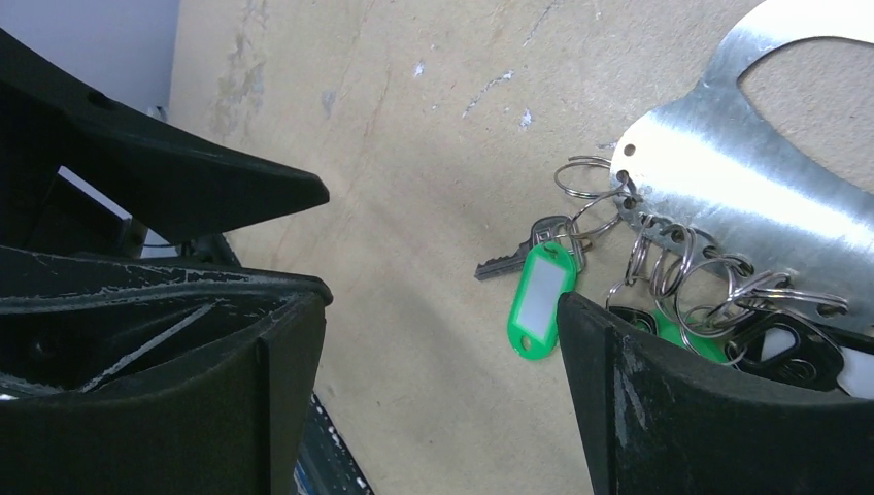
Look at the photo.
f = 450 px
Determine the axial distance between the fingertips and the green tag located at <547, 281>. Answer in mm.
Around 16 millimeters

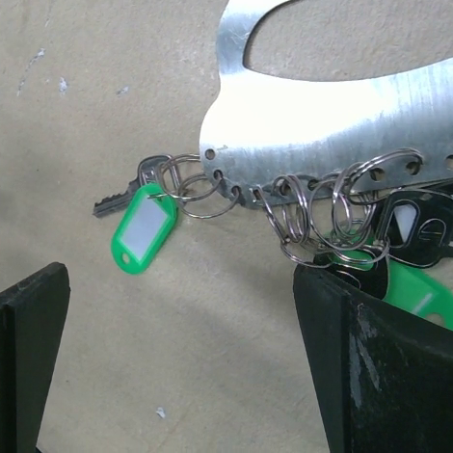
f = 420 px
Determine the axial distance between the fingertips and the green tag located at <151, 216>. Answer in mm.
Around 35 millimeters

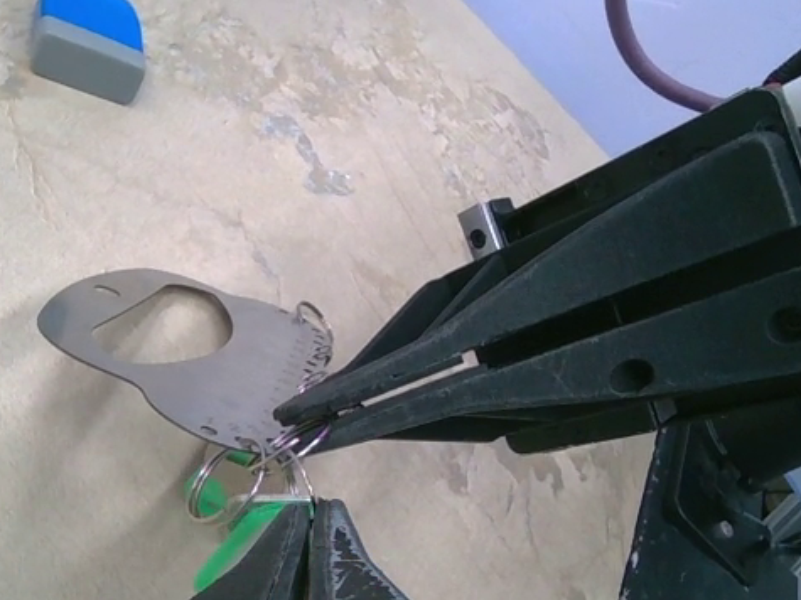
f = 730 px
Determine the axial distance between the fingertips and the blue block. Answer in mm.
Around 226 millimeters

